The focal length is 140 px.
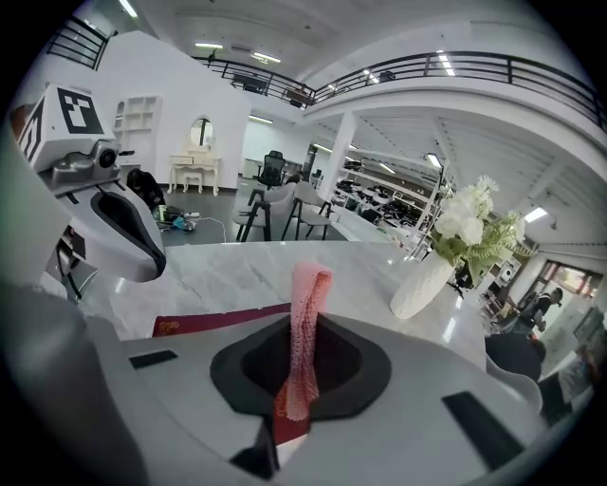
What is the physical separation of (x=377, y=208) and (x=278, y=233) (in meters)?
1.548

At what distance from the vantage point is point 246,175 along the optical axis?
4.030 metres

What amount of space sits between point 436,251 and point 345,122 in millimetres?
3351

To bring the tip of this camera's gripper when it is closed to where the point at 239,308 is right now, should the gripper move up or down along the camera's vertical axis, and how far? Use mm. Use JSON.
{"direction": "down", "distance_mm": 58}

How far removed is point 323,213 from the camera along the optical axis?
7.348 feet

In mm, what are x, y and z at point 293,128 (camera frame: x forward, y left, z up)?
(3968, 415, 3700)

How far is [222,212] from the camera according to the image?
6.826ft

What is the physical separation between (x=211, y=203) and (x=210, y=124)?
1.807 meters

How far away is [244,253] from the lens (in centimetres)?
33.5

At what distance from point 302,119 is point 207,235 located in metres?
4.556

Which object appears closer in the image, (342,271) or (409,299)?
(409,299)

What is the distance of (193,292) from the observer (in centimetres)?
20.4

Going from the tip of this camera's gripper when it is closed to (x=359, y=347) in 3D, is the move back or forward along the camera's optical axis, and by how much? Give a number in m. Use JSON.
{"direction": "back", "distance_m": 0.052}

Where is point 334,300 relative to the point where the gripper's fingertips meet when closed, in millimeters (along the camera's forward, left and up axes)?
(184, -67, -73)

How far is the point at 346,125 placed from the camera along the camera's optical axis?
95.08 inches

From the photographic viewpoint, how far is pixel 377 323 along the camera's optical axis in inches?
10.29

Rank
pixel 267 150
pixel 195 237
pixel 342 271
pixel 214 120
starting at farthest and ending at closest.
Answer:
1. pixel 267 150
2. pixel 214 120
3. pixel 195 237
4. pixel 342 271

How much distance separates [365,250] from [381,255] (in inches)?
3.11

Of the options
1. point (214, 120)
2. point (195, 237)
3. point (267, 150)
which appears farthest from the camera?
point (267, 150)

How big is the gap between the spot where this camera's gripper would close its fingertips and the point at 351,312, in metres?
0.217

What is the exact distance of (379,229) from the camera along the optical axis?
8.186 feet

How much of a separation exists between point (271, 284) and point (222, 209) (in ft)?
7.802

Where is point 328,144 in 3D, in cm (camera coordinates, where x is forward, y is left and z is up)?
(458.4, -81.3, 351.0)

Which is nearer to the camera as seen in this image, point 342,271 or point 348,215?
point 342,271

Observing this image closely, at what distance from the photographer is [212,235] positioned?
1515mm

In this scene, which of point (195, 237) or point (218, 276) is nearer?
point (218, 276)

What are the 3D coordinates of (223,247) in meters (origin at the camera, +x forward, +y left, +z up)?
(0.330, 0.208, -0.015)
